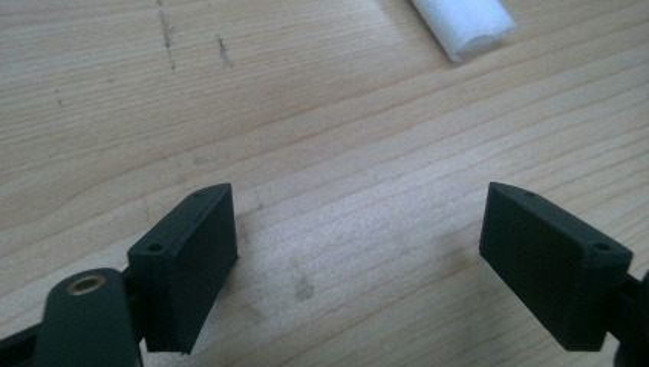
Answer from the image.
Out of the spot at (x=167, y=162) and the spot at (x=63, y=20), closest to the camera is the spot at (x=167, y=162).
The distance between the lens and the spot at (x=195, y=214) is 7.5 cm.
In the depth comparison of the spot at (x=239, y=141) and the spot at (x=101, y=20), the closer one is the spot at (x=239, y=141).
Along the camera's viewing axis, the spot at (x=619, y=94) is 14.0 cm out.
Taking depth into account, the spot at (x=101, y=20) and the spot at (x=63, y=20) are 1.6 cm apart.
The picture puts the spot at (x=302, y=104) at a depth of 13.0 cm.
